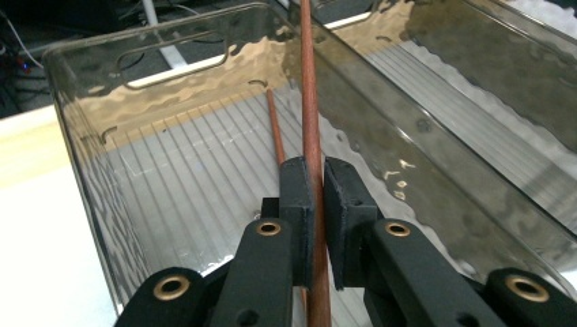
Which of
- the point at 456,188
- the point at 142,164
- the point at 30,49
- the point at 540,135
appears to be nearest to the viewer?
the point at 456,188

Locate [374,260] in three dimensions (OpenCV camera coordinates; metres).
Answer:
(0.020, 0.023, 0.068)

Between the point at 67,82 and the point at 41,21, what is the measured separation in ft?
4.73

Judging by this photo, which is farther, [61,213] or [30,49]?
[30,49]

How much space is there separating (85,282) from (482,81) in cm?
37.1

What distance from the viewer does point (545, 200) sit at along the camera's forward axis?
0.24m

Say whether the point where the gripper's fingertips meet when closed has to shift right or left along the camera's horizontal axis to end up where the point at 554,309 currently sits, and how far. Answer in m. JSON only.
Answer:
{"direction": "right", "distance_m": 0.035}

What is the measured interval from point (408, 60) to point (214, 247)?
28.5 cm

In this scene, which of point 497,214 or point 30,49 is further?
point 30,49

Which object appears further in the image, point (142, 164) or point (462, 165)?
point (142, 164)

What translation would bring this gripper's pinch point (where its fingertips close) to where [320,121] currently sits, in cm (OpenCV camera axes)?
(1.5, -4.0, 11.9)

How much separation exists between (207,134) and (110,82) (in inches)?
3.03

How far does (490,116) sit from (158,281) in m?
0.33

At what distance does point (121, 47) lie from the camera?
19.2 cm

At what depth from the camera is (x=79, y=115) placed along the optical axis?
0.624 feet

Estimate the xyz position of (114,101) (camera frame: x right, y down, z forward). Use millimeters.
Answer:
(-131, -47, 221)

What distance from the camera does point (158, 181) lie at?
0.21m

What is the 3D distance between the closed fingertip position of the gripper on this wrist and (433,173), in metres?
0.08

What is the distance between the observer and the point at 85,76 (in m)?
0.20

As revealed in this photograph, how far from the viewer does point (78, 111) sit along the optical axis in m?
0.19

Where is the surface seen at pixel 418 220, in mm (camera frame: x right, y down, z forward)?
(79, 35, 180)

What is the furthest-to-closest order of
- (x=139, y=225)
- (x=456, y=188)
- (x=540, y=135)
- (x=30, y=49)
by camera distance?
(x=30, y=49) → (x=540, y=135) → (x=139, y=225) → (x=456, y=188)

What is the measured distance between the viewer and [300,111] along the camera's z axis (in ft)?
0.84

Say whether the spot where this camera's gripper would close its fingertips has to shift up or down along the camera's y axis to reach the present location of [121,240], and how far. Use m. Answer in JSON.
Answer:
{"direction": "down", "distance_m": 0.030}

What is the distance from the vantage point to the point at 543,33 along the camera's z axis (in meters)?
0.25

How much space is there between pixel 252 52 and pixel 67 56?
13.3 cm

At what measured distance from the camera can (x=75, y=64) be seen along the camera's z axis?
18.5 cm
